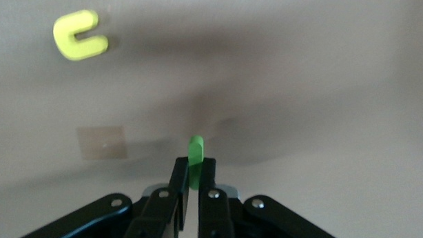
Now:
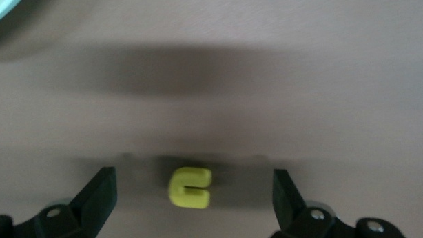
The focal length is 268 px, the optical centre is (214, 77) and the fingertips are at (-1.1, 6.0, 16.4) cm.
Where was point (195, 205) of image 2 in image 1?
[92, 52]
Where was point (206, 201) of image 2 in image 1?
[103, 45]
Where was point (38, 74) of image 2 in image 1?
out of view
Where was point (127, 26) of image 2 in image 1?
out of view
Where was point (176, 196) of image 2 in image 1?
[67, 47]
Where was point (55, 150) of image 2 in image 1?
out of view
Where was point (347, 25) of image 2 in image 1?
out of view
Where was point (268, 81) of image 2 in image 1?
out of view
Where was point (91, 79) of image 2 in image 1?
out of view
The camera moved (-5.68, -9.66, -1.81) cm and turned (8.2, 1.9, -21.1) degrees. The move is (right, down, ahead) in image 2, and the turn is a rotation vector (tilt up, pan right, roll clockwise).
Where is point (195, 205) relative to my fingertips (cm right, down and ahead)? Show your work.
Match in image 1: (92, 52)
Lens distortion: small
With the camera's turn undone = (92, 52) rotated by (-8.2, -1.9, 21.1) degrees = (94, 46)
Disparity in y = 46 - 205 = -159 px
Pixels from centre = 46 - 77 = -31 px
Depth = (focal length * move down - pixels from centre * move ahead) / disparity = (268 * (-9.66) - (-31) * (-1.81)) / (-159) = (-2588.88 - 56.11) / (-159) = -2644.99 / (-159) = 16.6 cm
Right of the camera = (x - centre x) * depth / focal length = (195 - 214) * 16.6 / 268 = -1.2 cm
Down from the camera = (y - centre y) * depth / focal length = (205 - 77) * 16.6 / 268 = 7.9 cm
Offset = (right, down, depth) - fingertips = (-1.2, 7.9, 16.6) - (-1.1, 6.0, 16.4) = (-0.1, 1.9, 0.2) cm
Between the fingers? no
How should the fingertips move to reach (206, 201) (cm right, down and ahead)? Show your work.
Match in image 1: (103, 45)
Lens distortion: small
With the camera's turn undone = (103, 45) rotated by (-8.2, -1.9, 21.1) degrees = (107, 43)
Disparity in y = 43 - 201 = -158 px
Pixels from centre = 43 - 77 = -34 px
Depth = (focal length * move down - pixels from centre * move ahead) / disparity = (268 * (-9.66) - (-34) * (-1.81)) / (-158) = (-2588.88 - 61.54) / (-158) = -2650.42 / (-158) = 16.8 cm
Right of the camera = (x - centre x) * depth / focal length = (206 - 214) * 16.8 / 268 = -0.5 cm
Down from the camera = (y - centre y) * depth / focal length = (201 - 77) * 16.8 / 268 = 7.8 cm
Offset = (right, down, depth) - fingertips = (-0.5, 7.8, 16.8) - (-1.1, 6.0, 16.4) = (0.6, 1.8, 0.4) cm
Between the fingers? no
